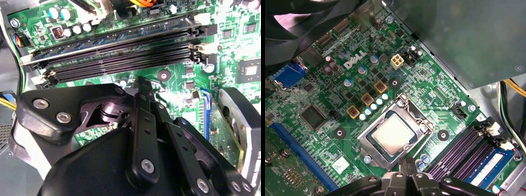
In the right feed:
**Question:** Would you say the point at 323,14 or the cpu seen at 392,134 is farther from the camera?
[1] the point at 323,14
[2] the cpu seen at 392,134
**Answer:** 2

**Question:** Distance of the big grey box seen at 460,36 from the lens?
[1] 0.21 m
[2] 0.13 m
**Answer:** 2

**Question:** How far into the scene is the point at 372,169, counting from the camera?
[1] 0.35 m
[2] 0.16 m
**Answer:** 2

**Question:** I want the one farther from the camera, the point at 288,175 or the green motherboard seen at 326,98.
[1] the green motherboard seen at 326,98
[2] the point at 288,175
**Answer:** 1

